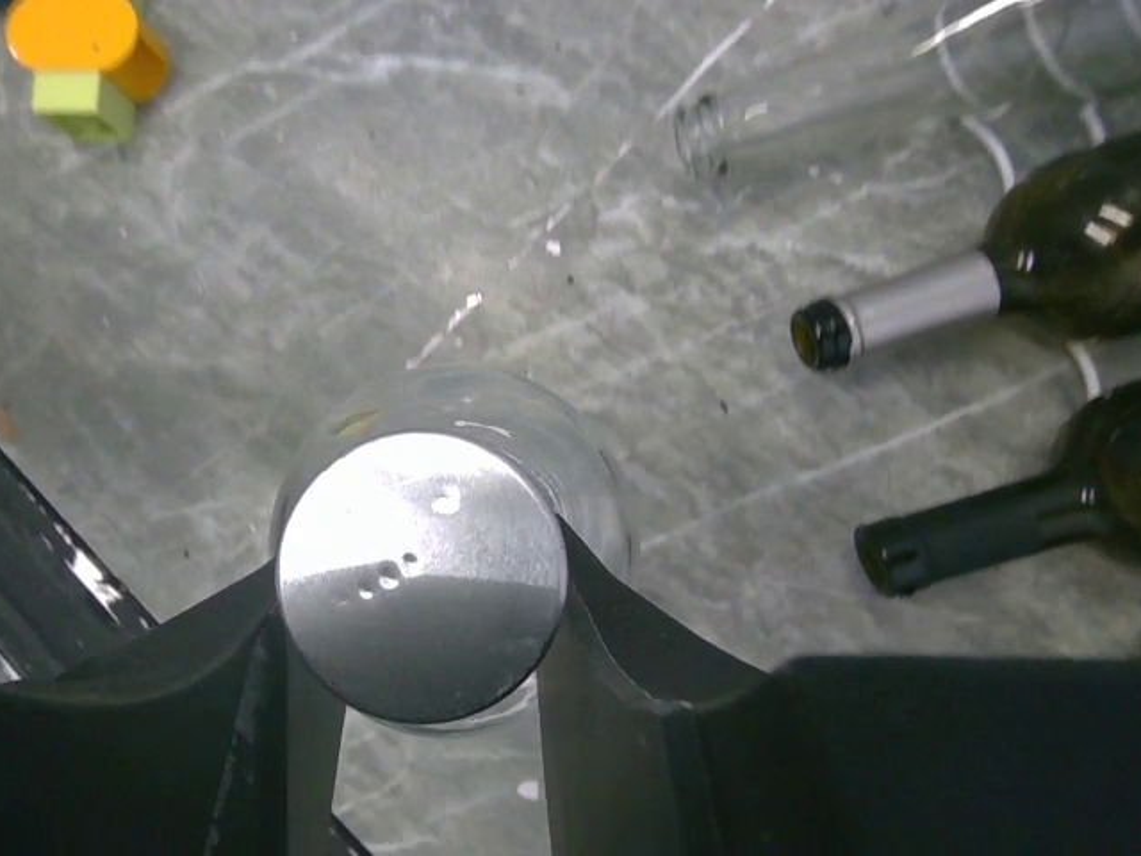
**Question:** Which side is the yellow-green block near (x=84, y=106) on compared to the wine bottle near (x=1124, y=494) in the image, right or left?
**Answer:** left

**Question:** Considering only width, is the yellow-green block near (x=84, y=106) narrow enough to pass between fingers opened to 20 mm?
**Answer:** no

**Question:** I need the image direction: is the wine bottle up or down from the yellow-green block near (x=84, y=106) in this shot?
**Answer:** down

